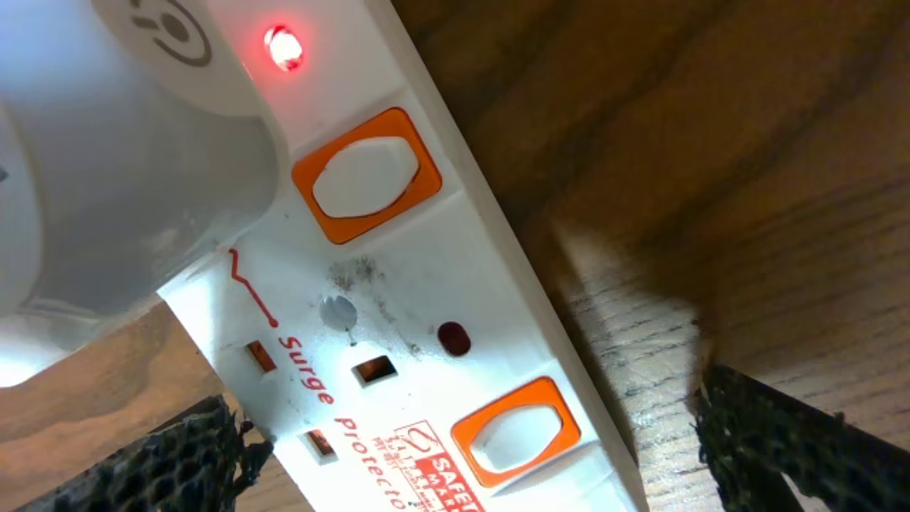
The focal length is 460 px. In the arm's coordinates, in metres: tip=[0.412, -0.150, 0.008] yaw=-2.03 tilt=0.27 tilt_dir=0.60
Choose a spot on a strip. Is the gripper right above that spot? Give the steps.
Strip: pixel (425, 327)
Going straight down, the gripper lands at: (449, 423)
Offset right in the image ≈ -0.003 m
Offset up in the image ≈ 0.026 m
Image right, in the arm's axes = (cos(yaw), sin(yaw)) = (cos(-2.03), sin(-2.03)) = (-0.443, -0.896)
Image up, in the arm's axes = (-sin(yaw), cos(yaw)) = (0.896, -0.443)
Move = offset right × image right + offset up × image up = -0.003 × (-0.443, -0.896) + 0.026 × (0.896, -0.443) = (0.025, -0.009) m
New position = tip + move = (0.412, -0.150) + (0.025, -0.009) = (0.437, -0.159) m
Length of the move = √(0.025² + (-0.009)²) = 0.027 m
Lined up (within 0.02 m)? 0.027 ≥ 0.02, so no
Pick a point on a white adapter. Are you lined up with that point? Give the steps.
White adapter: pixel (98, 157)
Going straight down, the gripper lands at: (449, 423)
Offset right in the image ≈ -0.026 m
Offset up in the image ≈ 0.056 m
Image right, in the arm's axes = (cos(yaw), sin(yaw)) = (cos(-2.03), sin(-2.03)) = (-0.443, -0.896)
Image up, in the arm's axes = (-sin(yaw), cos(yaw)) = (0.896, -0.443)
Move = offset right × image right + offset up × image up = -0.026 × (-0.443, -0.896) + 0.056 × (0.896, -0.443) = (0.062, -0.002) m
New position = tip + move = (0.412, -0.150) + (0.062, -0.002) = (0.474, -0.152) m
Length of the move = √(0.062² + (-0.002)²) = 0.062 m
Lined up (within 0.02 m)? 0.062 ≥ 0.02, so no
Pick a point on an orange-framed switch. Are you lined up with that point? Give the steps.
Orange-framed switch: pixel (367, 174)
Going straight down, the gripper lands at: (449, 423)
Offset right in the image ≈ -0.012 m
Offset up in the image ≈ 0.051 m
Image right, in the arm's axes = (cos(yaw), sin(yaw)) = (cos(-2.03), sin(-2.03)) = (-0.443, -0.896)
Image up, in the arm's axes = (-sin(yaw), cos(yaw)) = (0.896, -0.443)
Move = offset right × image right + offset up × image up = -0.012 × (-0.443, -0.896) + 0.051 × (0.896, -0.443) = (0.051, -0.012) m
New position = tip + move = (0.412, -0.150) + (0.051, -0.012) = (0.463, -0.162) m
Length of the move = √(0.051² + (-0.012)²) = 0.052 m
Lined up (within 0.02 m)? 0.052 ≥ 0.02, so no
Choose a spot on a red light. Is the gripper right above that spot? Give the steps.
Red light: pixel (285, 46)
Going straight down, the gripper lands at: (449, 423)
Offset right in the image ≈ -0.023 m
Offset up in the image ≈ 0.070 m
Image right, in the arm's axes = (cos(yaw), sin(yaw)) = (cos(-2.03), sin(-2.03)) = (-0.443, -0.896)
Image up, in the arm's axes = (-sin(yaw), cos(yaw)) = (0.896, -0.443)
Move = offset right × image right + offset up × image up = -0.023 × (-0.443, -0.896) + 0.070 × (0.896, -0.443) = (0.073, -0.010) m
New position = tip + move = (0.412, -0.150) + (0.073, -0.010) = (0.485, -0.160) m
Length of the move = √(0.073² + (-0.010)²) = 0.074 m
Lined up (within 0.02 m)? 0.074 ≥ 0.02, so no
